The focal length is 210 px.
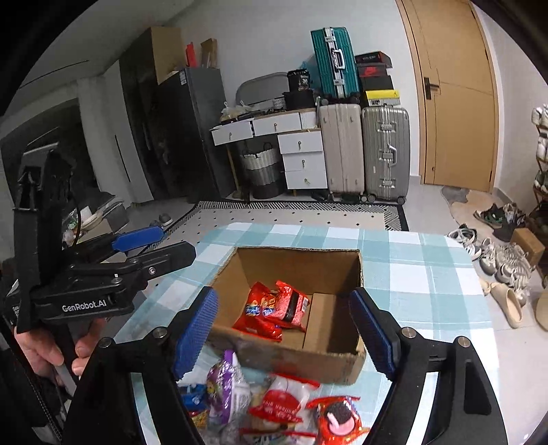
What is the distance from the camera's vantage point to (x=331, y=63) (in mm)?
1185

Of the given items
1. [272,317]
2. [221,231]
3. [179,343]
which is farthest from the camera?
[221,231]

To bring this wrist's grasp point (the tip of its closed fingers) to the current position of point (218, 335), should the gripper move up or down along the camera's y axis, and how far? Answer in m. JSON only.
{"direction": "down", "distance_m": 0.080}

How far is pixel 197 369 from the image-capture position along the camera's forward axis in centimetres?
27.0

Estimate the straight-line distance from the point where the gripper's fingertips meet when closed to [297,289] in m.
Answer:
0.24

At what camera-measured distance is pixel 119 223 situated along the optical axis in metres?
1.44

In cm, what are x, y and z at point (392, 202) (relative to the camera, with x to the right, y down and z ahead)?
(96.1, -30.1, 167.8)

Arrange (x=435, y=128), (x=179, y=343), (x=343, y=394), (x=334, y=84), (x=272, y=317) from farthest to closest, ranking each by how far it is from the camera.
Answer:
(x=435, y=128) > (x=334, y=84) > (x=272, y=317) > (x=343, y=394) > (x=179, y=343)

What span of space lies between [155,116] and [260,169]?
5.074ft

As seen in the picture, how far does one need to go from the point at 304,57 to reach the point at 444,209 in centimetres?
191.9

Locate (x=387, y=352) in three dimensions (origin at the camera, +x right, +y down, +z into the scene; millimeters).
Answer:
(41, 46, 66)

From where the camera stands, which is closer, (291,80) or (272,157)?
(291,80)

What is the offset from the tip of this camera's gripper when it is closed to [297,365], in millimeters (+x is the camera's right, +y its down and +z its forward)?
(14, 102, 67)

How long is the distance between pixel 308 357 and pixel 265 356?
54 millimetres

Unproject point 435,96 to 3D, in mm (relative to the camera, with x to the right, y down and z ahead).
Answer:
(1503, -1395, 1309)

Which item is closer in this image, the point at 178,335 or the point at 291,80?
the point at 178,335

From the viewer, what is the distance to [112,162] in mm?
2373

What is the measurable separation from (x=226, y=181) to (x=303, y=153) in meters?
0.94

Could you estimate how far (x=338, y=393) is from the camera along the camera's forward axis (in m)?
0.21

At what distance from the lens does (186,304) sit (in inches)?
15.61

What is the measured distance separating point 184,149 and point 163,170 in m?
0.57

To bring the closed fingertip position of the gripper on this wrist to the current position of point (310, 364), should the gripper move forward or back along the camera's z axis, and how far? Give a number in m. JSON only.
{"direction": "forward", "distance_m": 0.058}

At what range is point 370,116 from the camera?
1.32 m

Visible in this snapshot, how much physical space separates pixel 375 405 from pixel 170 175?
9.171 ft

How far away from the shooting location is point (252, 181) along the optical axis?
6.675ft

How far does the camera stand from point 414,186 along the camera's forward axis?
6.086ft

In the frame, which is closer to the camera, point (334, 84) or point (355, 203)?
point (334, 84)
